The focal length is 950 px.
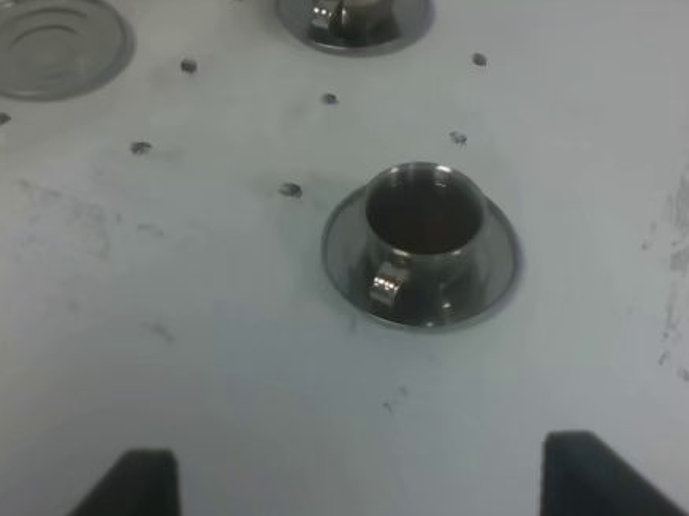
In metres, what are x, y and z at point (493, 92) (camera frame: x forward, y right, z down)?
(0.549, 0.085, -0.095)

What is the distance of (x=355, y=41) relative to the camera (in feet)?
1.859

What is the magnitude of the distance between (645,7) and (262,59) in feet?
0.792

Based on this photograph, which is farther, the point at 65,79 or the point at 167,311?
the point at 65,79

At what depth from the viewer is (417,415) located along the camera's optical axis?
0.411m

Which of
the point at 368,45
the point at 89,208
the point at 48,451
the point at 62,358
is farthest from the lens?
the point at 368,45

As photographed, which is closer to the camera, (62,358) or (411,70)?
(62,358)

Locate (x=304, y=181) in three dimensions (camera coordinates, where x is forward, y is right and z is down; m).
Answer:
(0.501, -0.021, -0.040)

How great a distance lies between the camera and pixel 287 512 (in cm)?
38.2

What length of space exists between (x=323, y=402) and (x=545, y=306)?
0.381 feet

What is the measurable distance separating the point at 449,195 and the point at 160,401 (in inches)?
6.40

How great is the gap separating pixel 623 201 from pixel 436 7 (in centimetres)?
18.8

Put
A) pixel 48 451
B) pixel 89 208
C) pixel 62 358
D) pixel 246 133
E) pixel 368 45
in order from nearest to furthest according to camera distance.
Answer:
1. pixel 48 451
2. pixel 62 358
3. pixel 89 208
4. pixel 246 133
5. pixel 368 45

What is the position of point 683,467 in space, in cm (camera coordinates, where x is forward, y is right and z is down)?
(39.7, 13.7, 8.5)

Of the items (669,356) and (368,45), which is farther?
(368,45)

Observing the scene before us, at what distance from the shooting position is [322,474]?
393mm

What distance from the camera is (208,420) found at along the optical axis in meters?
0.408

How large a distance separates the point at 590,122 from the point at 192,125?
0.721 ft

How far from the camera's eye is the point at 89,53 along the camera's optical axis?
0.559 meters

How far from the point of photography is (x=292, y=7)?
0.587 metres

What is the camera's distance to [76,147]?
0.515 metres

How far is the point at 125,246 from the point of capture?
18.53 inches

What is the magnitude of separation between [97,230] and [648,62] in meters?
0.330
